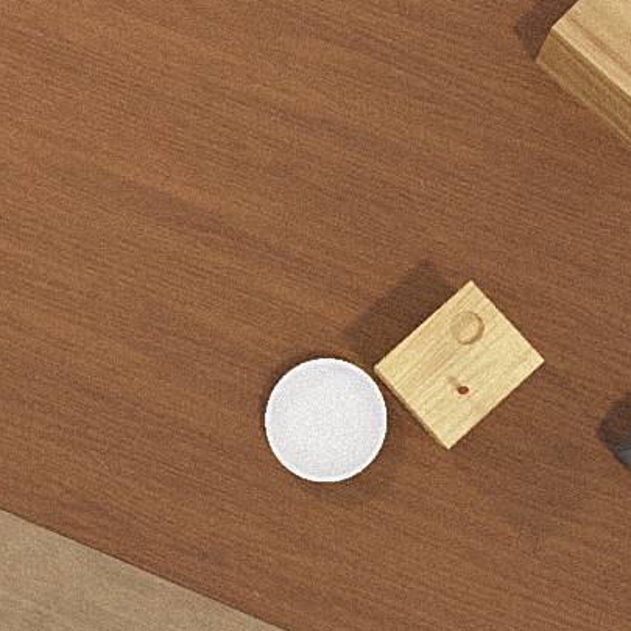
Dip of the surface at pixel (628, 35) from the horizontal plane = 0°
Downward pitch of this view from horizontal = 83°
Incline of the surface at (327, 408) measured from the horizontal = 0°
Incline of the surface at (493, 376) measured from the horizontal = 0°
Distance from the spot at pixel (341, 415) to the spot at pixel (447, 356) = 4 inches
